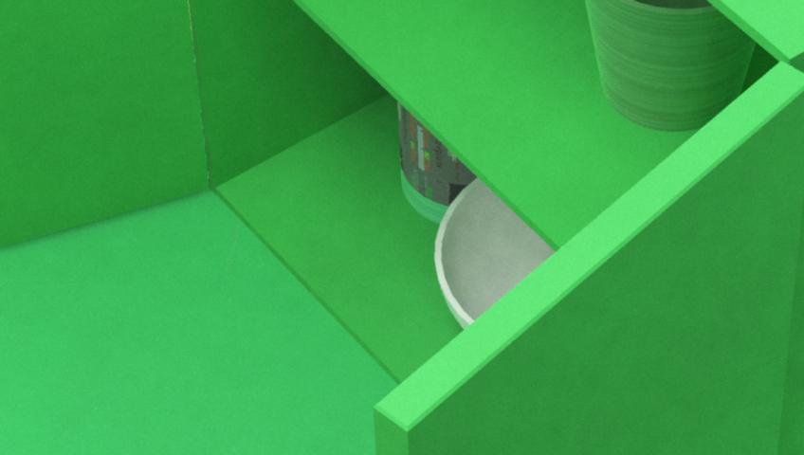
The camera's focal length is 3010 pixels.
real distance pixel (439,240) to pixel (148,1) - 0.17 meters.
camera range to pixel (612,200) - 1.21 meters.
pixel (85,388) to pixel (612,200) dist - 0.32 meters.
pixel (386,51) depth - 1.28 meters.
pixel (85,388) depth (from camera) - 1.42 meters.
estimated depth of pixel (707,130) - 0.96 meters.
pixel (401,241) / pixel (386,51) distance - 0.21 meters.
